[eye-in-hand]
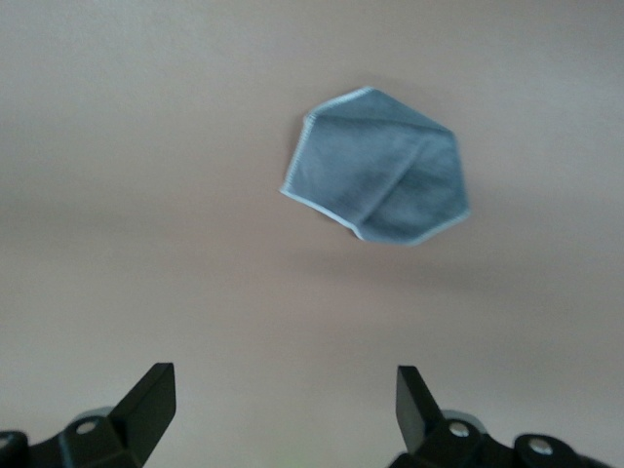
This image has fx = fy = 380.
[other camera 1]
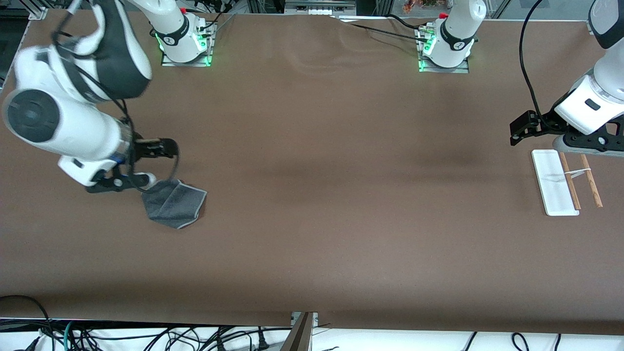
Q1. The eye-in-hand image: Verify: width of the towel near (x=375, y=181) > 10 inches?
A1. Nope.

